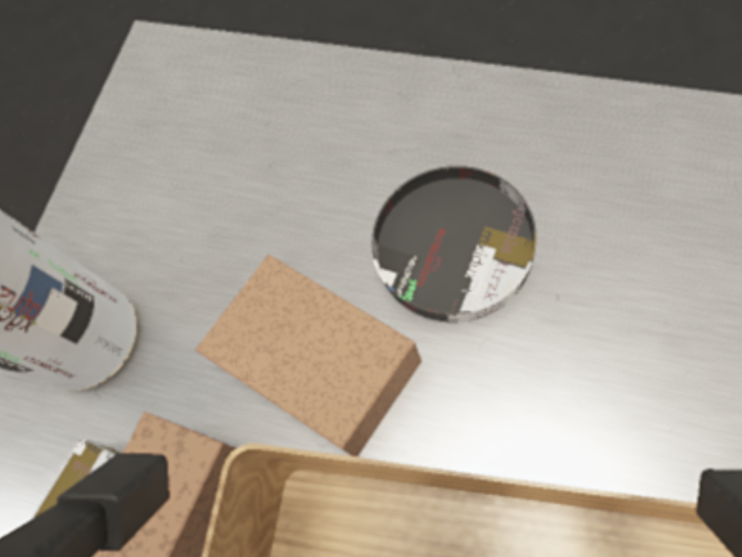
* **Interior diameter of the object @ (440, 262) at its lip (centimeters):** 7
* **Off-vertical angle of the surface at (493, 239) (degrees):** 90
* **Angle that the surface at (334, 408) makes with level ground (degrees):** 0
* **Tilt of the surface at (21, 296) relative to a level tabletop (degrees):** 90
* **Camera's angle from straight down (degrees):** 26
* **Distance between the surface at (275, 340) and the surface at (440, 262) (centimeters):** 8
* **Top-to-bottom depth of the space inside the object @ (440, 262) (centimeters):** 1
